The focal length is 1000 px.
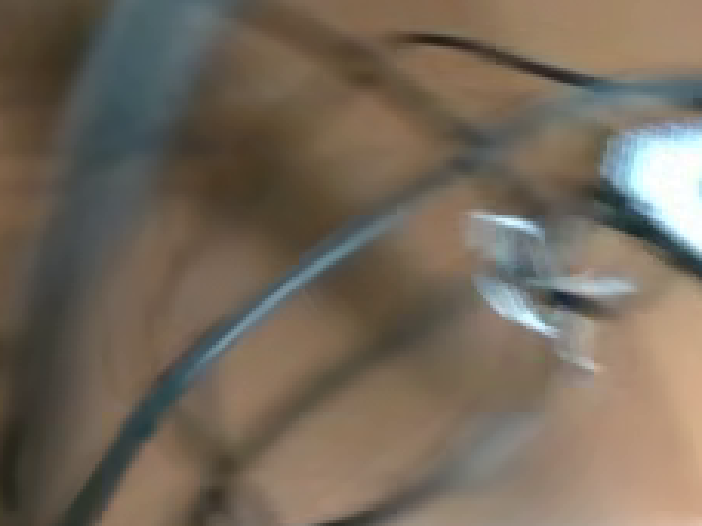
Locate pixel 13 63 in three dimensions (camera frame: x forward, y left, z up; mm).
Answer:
(436, 146, 87)

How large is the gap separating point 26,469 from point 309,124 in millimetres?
329

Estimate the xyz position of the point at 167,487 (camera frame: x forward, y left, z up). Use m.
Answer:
(0.417, 0.073, -0.090)

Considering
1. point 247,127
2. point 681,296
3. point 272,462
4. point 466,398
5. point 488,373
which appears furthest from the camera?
point 681,296

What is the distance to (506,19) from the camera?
1.001 metres

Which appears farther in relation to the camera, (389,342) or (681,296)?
(681,296)

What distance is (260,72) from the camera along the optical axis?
61.1 cm

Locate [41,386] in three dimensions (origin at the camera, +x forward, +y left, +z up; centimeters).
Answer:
(38.4, 11.5, -4.5)

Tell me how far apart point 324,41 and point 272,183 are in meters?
0.172

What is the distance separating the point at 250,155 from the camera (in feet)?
1.858

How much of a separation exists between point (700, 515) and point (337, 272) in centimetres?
58.1

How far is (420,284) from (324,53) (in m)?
0.175

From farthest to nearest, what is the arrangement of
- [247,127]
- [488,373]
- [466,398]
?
[488,373] > [466,398] > [247,127]

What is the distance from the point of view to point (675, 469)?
0.983 metres

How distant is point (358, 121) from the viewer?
0.701 m

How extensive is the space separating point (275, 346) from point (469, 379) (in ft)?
0.689

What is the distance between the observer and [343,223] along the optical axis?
620mm

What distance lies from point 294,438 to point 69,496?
0.477ft

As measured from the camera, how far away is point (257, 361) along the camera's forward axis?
497mm

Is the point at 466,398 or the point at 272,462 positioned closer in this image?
the point at 272,462

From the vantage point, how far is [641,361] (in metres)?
1.032

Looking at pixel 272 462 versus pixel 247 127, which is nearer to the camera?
pixel 272 462

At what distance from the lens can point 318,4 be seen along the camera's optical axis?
0.720 metres
